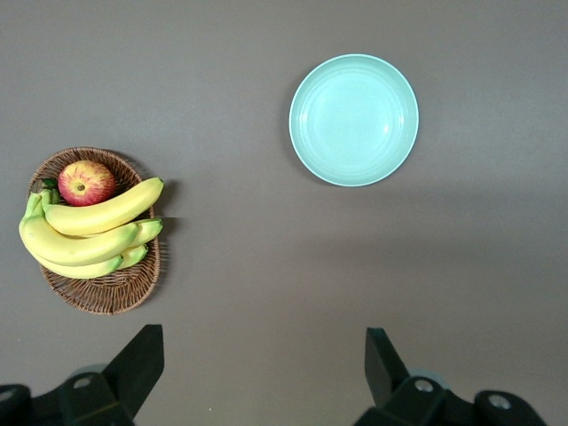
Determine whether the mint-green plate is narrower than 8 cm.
no
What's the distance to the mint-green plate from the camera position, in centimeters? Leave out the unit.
54.5
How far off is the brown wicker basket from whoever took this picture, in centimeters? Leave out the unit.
59.0
